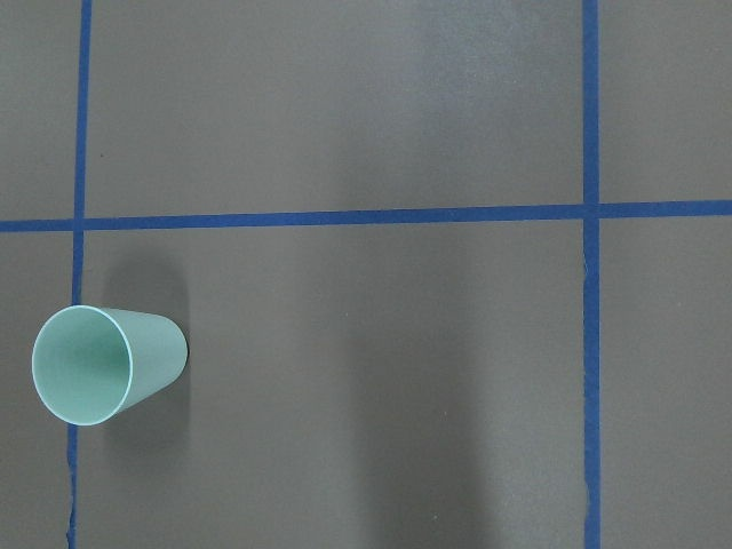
<question>Which is further into the scene, the point at 48,296 or the point at 588,295?
[A] the point at 588,295
[B] the point at 48,296</question>
<answer>[B]</answer>
<question>Who's farther from the camera here, the point at 695,86 or the point at 42,78?
[A] the point at 42,78
[B] the point at 695,86</question>
<answer>[A]</answer>
<question>How far away does the point at 570,121 sit from the point where this was shot?
[A] 58.9 centimeters
[B] 36.5 centimeters
[C] 22.7 centimeters</question>
<answer>[B]</answer>
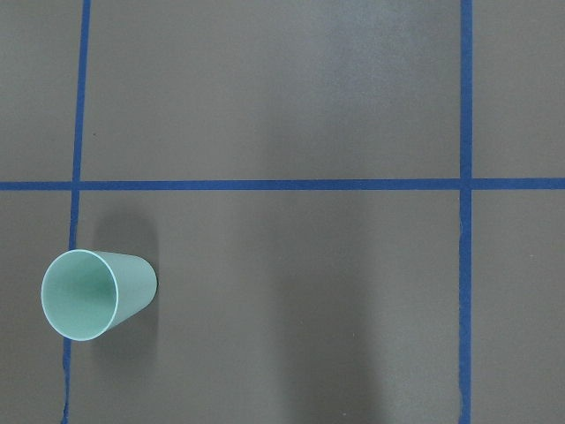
<question>How far away does the point at 296,297 sit from the point where this was shot?
[A] 139.9 centimeters
[B] 39.7 centimeters
[C] 74.5 centimeters
[D] 262.8 centimeters</question>
<answer>[B]</answer>
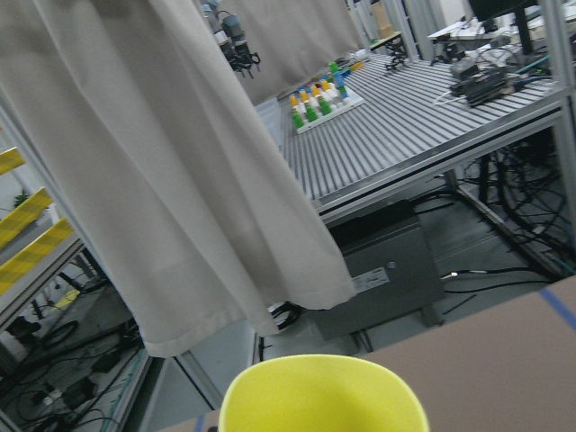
<question>How far away does the point at 535,247 sit from the point where this was shot?
[A] 43.6 centimeters
[B] 82.4 centimeters
[C] 155.9 centimeters
[D] 23.0 centimeters</question>
<answer>[C]</answer>
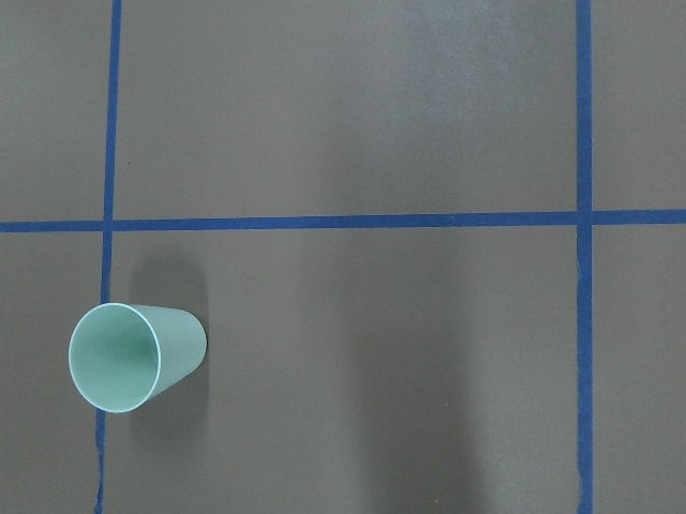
<question>How far away does the point at 460,34 sit from the point where this was shot?
[A] 122.5 centimeters
[B] 218.1 centimeters
[C] 68.8 centimeters
[D] 38.7 centimeters</question>
<answer>[D]</answer>
